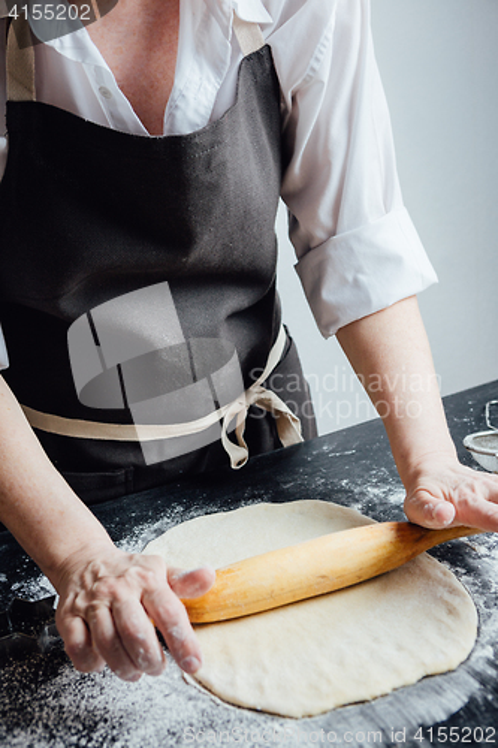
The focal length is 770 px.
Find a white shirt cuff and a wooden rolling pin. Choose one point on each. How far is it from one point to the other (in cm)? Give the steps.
White shirt cuff: at (364, 271), depth ≈ 83.2 cm
Wooden rolling pin: at (314, 567), depth ≈ 67.1 cm
Difference across the image ≈ 28.7 cm
Depth difference = 83.2 - 67.1 = 16.1 cm
Total distance = √(difference across the image² + depth difference²) = √(28.7² + 16.1²) = 32.9 cm
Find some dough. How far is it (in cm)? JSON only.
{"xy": [325, 624], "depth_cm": 65.6}
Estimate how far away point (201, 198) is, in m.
0.78
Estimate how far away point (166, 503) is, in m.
0.84
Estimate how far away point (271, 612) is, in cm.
67.6
